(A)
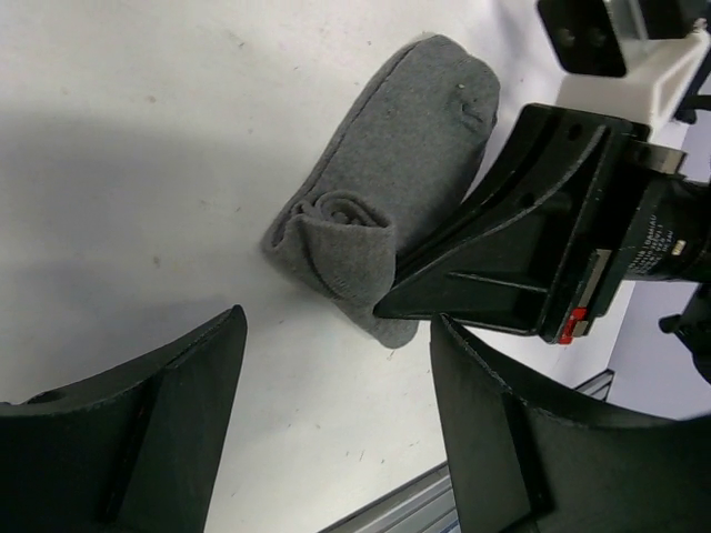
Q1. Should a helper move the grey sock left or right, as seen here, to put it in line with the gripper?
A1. left

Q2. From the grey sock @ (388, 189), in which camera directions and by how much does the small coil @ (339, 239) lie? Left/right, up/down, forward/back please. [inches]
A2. 0.9 to the left, 1.1 down and 1.7 back

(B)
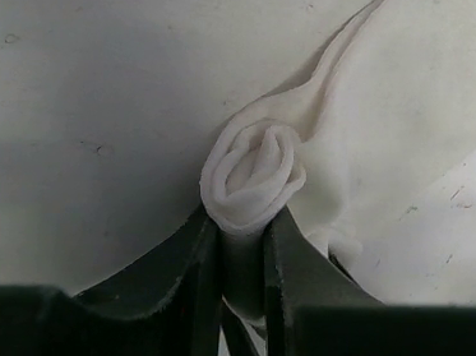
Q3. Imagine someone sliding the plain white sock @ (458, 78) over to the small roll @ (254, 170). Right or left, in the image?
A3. left

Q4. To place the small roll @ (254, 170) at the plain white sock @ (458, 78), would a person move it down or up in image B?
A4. up

